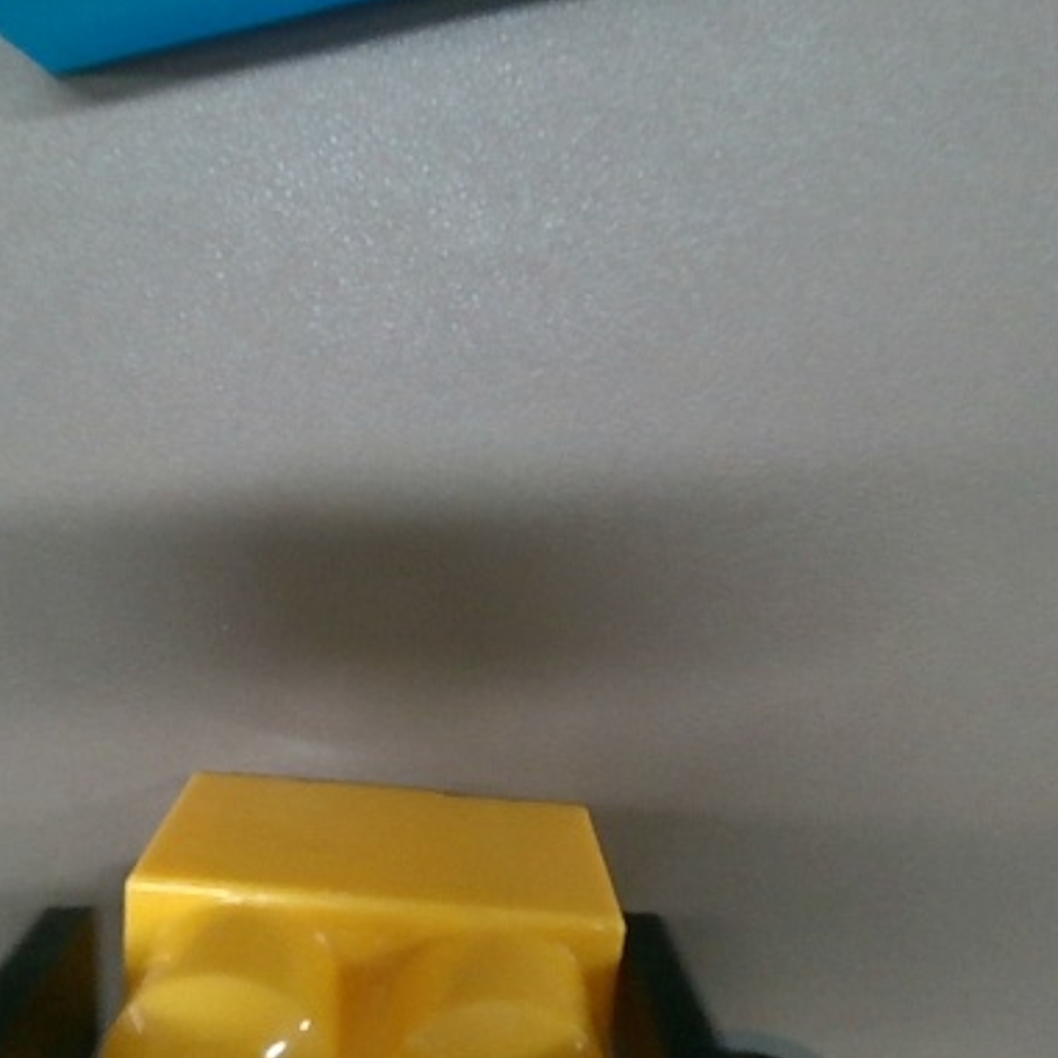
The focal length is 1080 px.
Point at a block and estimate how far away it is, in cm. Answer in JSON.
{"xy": [398, 956], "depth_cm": 13.3}
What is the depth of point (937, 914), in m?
0.17
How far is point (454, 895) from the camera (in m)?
0.14
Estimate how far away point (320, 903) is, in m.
0.13
